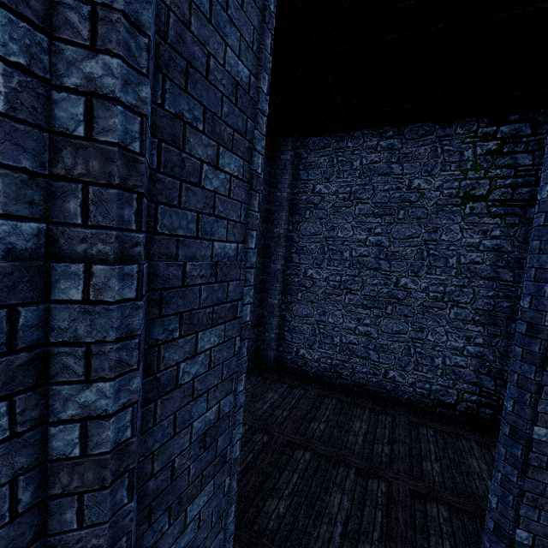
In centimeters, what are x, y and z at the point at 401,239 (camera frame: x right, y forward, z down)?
(457, 984, -125)

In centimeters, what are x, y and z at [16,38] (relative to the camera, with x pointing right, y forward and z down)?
(-97, 103, -89)

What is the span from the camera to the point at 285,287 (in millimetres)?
11844

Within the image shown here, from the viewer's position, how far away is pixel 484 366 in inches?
352

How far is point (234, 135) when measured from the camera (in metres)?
2.31

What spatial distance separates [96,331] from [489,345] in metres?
11.1

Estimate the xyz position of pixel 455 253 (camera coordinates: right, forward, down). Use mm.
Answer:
(6080, 9156, -672)

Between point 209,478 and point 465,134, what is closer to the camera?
point 209,478

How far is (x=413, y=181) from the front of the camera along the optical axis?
960cm

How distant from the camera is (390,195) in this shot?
392 inches

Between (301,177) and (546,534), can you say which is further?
(301,177)

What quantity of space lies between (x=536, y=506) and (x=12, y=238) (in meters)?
6.20

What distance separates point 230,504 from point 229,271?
8.43 ft

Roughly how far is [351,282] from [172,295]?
9528 mm

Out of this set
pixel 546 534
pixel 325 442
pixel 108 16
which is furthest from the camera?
pixel 325 442

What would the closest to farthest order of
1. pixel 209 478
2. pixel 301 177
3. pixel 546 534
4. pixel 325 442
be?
pixel 209 478 → pixel 546 534 → pixel 325 442 → pixel 301 177

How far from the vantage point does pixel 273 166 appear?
37.7 feet

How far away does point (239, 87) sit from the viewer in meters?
2.30

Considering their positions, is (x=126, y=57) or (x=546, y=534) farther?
(x=546, y=534)

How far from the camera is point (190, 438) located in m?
2.22

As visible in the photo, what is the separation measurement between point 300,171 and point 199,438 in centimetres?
1077

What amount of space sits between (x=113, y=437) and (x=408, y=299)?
33.3 ft

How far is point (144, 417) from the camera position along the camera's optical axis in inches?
69.6
